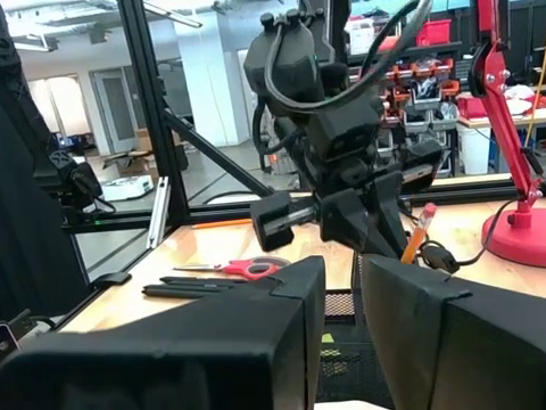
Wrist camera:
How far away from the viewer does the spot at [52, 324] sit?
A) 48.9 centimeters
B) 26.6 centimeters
A
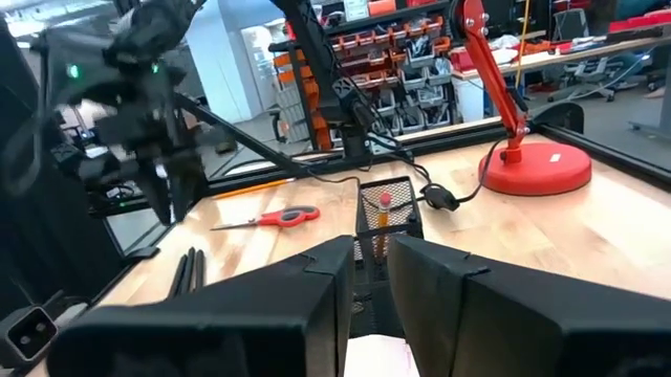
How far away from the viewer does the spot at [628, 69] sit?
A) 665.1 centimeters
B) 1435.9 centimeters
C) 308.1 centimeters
C
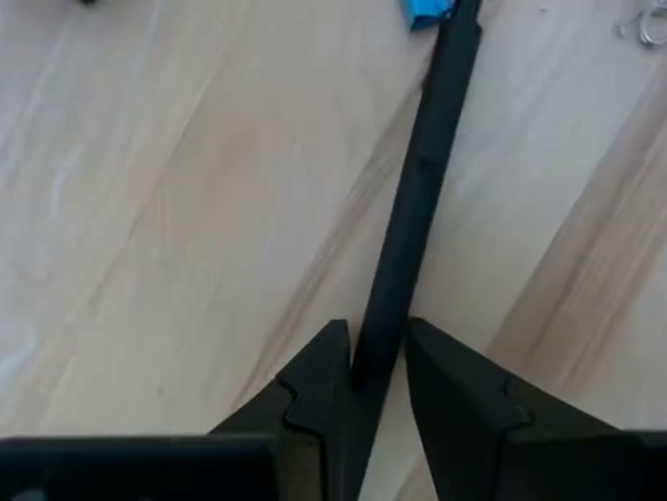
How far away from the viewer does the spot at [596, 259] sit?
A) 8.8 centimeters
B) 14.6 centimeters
A
